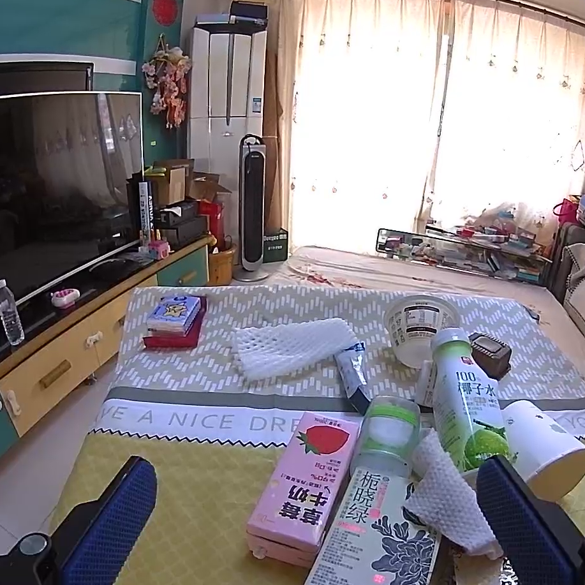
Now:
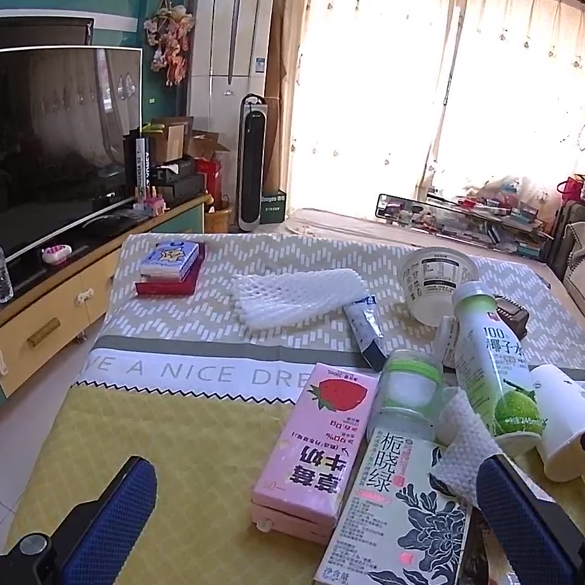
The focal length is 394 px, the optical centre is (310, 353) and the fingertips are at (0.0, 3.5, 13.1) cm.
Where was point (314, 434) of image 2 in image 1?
[301, 474]
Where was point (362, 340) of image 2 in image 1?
[348, 387]
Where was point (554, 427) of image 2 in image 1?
[524, 459]
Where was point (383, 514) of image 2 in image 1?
[360, 542]
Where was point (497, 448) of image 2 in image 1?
[463, 482]
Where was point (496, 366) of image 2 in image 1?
[466, 407]
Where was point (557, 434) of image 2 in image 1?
[526, 466]
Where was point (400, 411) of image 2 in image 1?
[378, 452]
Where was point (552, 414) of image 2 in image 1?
[522, 448]
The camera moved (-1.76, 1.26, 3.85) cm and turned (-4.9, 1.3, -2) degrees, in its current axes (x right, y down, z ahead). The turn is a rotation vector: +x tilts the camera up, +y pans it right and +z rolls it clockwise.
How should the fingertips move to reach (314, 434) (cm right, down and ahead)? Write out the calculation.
Match in image 1: (301, 474)
Lens distortion: small
Without the rotation = (301, 474) rotated by (4.9, -1.3, 2) degrees = (289, 438)
Shift in x = 289 − 314 = -25 px
Pixels from centre = 289 − 310 = -21 px
Depth = (focal length × move right − pixels from centre × move ahead) ÷ shift = (394 × (-1.76) − (-21) × 3.85) ÷ (-25) = (-693.44 − (-80.85)) ÷ (-25) = -612.59 ÷ (-25) = 24.5 cm
Right of the camera = (x − centre x) × depth ÷ focal length = (314 − 310) × 24.5 ÷ 394 = 0.2 cm
Down from the camera = (y − centre y) × depth ÷ focal length = (434 − 353) × 24.5 ÷ 394 = 5.0 cm
Offset = (right, down, depth) − fingertips = (0.2, 5.0, 24.5) − (0.0, 3.5, 13.1) = (0.2, 1.5, 11.4) cm
Would closing now pinch that exact spot? no
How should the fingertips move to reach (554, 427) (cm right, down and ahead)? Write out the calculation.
Match in image 1: (524, 459)
Lens distortion: too large to triangulate
Depth ≈ 24.7 cm
Right of the camera ≈ 18.1 cm
Down from the camera ≈ 5.4 cm
Offset = (right, down, depth) − fingertips = (18.1, 5.4, 24.7) − (0.0, 3.5, 13.1) = (18.1, 1.9, 11.6) cm
Would closing now pinch that exact spot? no
